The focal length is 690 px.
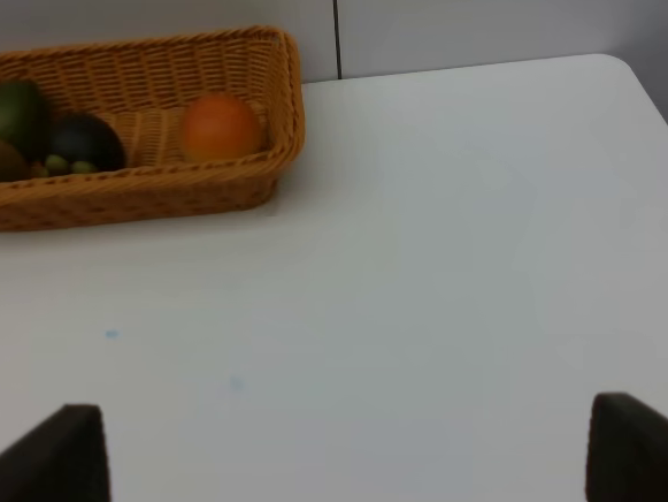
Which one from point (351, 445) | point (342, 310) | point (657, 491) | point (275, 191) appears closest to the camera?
point (657, 491)

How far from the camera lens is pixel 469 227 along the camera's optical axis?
52.6 centimetres

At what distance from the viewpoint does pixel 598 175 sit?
0.558 m

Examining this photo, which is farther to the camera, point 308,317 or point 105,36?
point 105,36

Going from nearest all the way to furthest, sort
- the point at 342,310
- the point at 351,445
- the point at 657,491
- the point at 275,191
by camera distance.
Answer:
the point at 657,491
the point at 351,445
the point at 342,310
the point at 275,191

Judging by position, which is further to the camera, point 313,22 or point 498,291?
point 313,22

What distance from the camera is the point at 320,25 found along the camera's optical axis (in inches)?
25.12

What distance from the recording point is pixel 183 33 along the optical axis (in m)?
0.630

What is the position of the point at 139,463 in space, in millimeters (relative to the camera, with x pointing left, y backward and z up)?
(114, -406, -124)

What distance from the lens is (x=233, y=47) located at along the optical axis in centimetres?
62.2

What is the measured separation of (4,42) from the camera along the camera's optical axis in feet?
2.045

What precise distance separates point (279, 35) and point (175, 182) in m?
0.196

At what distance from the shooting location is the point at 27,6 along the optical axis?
23.63 inches

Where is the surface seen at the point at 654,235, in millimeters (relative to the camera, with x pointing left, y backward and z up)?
(-231, -508, 11)

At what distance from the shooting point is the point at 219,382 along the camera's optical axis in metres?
0.442

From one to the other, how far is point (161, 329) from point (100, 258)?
94 mm

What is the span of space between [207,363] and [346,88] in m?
0.331

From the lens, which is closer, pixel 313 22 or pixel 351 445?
pixel 351 445

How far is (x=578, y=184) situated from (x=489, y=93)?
14.3 centimetres

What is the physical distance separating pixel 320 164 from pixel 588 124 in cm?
23.3

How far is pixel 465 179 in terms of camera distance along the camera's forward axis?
0.566 meters

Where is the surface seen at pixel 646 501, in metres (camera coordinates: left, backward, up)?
(-0.045, -0.101, -0.036)

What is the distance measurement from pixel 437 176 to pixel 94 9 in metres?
0.330
